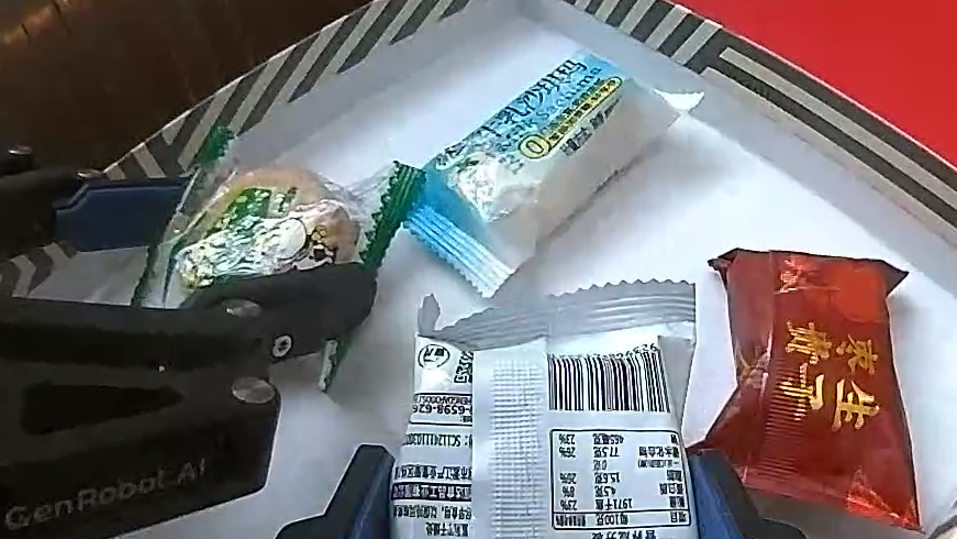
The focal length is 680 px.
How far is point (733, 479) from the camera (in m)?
0.105
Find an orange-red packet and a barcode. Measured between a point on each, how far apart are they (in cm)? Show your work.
Orange-red packet: pixel (812, 421), depth ~ 12.3 cm
Barcode: pixel (580, 382), depth ~ 11.8 cm
Offset in the image plane ~ 4.7 cm
Depth offset = 12.3 - 11.8 = 0.5 cm
Straight-line distance = sqrt(offset in the image plane**2 + depth offset**2) = sqrt(4.7**2 + 0.5**2) = 4.7 cm
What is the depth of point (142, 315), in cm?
10.4
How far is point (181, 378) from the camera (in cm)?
9.4
